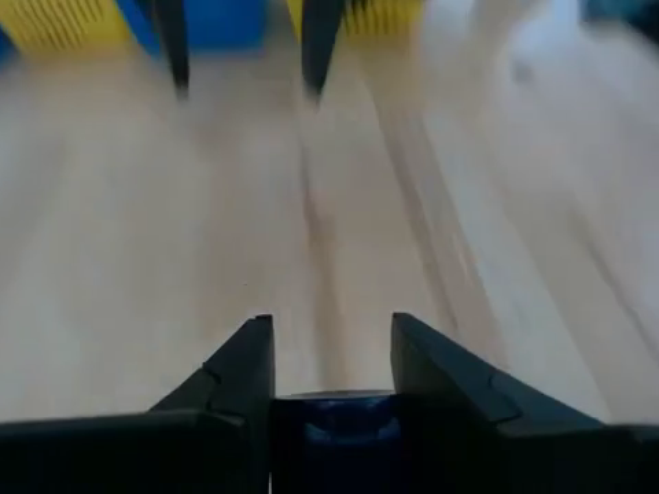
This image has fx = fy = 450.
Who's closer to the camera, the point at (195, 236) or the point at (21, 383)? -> That would be the point at (21, 383).
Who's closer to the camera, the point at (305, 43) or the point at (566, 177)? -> That would be the point at (305, 43).
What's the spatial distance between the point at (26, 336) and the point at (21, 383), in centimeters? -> I get 2.2 centimetres.
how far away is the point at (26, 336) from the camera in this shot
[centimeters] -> The point at (26, 336) sits about 17.3 centimetres away.
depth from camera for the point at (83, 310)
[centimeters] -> Roughly 18.0 centimetres.
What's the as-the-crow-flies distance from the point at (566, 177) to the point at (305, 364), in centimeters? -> Best guess: 15.7 centimetres.
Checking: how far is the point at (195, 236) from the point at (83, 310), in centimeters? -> Around 5.8 centimetres, point to point.
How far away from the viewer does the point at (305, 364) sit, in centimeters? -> It's roughly 16.3 centimetres from the lens.
